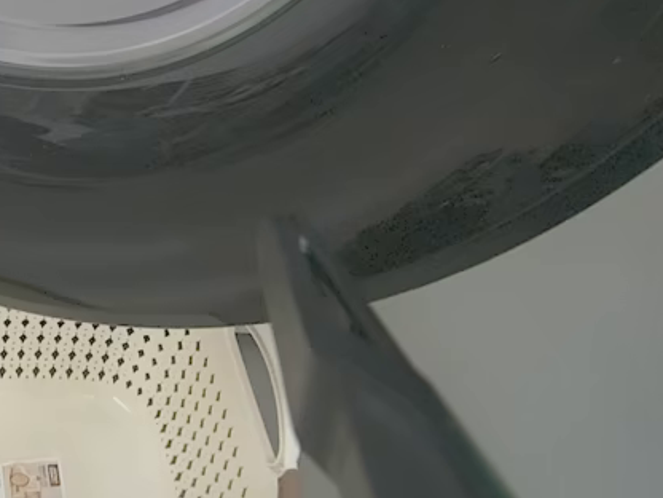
The surface at (625,377) or the surface at (241,415), farther from camera?

the surface at (625,377)

The surface at (539,396) or the surface at (201,409), farther from camera?

the surface at (539,396)

The surface at (537,334) or the surface at (260,473), farther from camera?

the surface at (537,334)

Guess how far the surface at (550,417) is from the lens. [inches]

27.8 inches

How far are the surface at (550,417) and the surface at (241,415) from each other in inches?

12.5 inches

How far is the surface at (201,409) to the surface at (537,334) in inches?

14.0 inches

